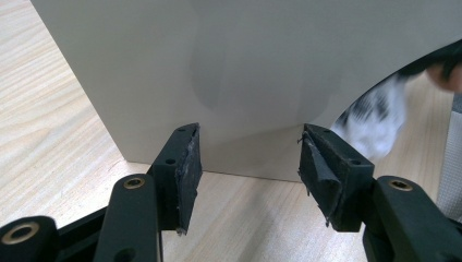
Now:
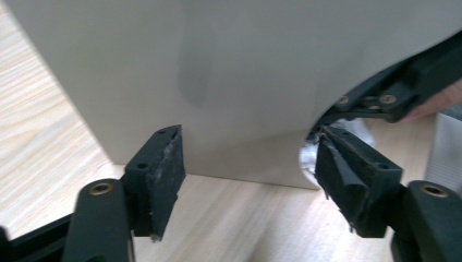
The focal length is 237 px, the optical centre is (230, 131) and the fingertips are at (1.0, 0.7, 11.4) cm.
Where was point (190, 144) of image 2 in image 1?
[205, 142]
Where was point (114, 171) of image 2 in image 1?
[129, 169]
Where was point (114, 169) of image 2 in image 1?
[129, 167]
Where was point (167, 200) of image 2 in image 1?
[190, 195]
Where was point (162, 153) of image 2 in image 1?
[187, 150]
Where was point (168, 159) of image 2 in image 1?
[192, 156]
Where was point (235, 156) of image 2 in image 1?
[244, 152]
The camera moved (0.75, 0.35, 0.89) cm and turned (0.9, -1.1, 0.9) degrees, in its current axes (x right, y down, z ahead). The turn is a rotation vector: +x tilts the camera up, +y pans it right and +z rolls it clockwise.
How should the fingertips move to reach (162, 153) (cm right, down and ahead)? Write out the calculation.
Same point in image 1: (187, 150)
Lens distortion: small
Corrected for the turn = (187, 150) rotated by (-0.9, 1.1, -0.9) degrees = (192, 154)
Shift in x = 192 - 162 = 30 px
Pixels from centre = 192 - 230 = -38 px
Depth = (focal length * move right - pixels from centre * move ahead) / shift = (237 * 0.75 - (-38) * 0.89) / 30 = (177.75 - (-33.82)) / 30 = 211.57 / 30 = 7.1 cm
Right of the camera = (x - centre x) * depth / focal length = (162 - 230) * 7.1 / 237 = -2.0 cm
Down from the camera = (y - centre y) * depth / focal length = (153 - 131) * 7.1 / 237 = 0.7 cm
From the fingertips = (right, down, depth) - fingertips = (-2.0, 0.7, 7.1) - (1.0, 0.7, 11.4) = (-3.0, 0.0, -4.3) cm
Between the fingers? maybe
